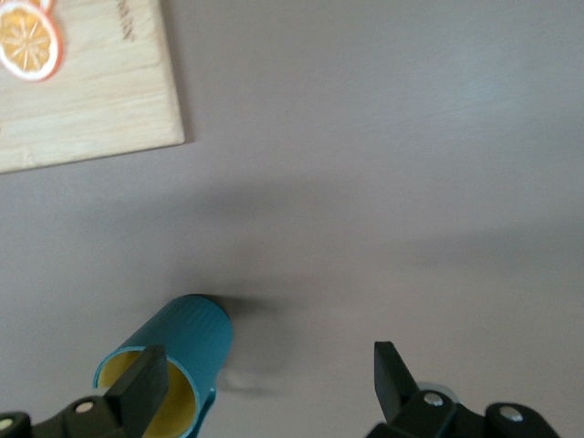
The displacement from the fingertips to the cutting board seen at <110, 102> in the end-effector frame is 14.4 centimeters to the left, 14.3 centimeters up and 15.4 centimeters forward.
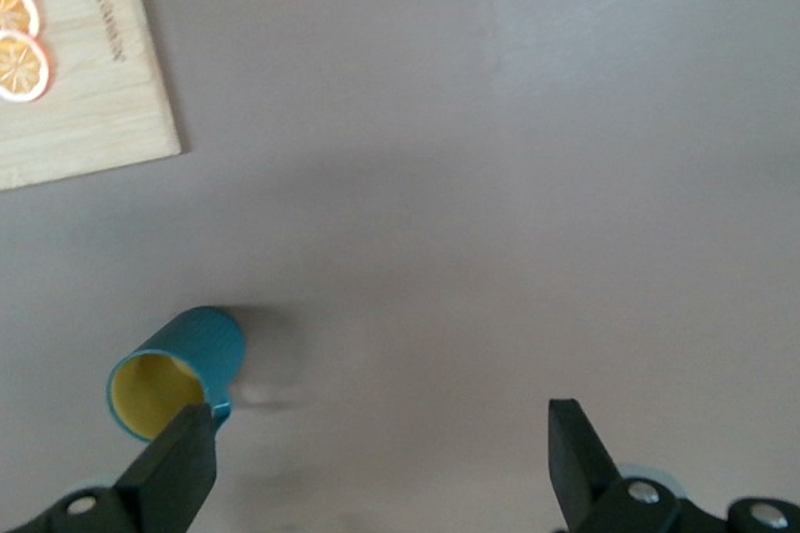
The displacement from the fingertips to the cutting board seen at <100, 117> in the end-effector frame is 25.9 centimeters to the left, 9.6 centimeters up and 33.7 centimeters forward.
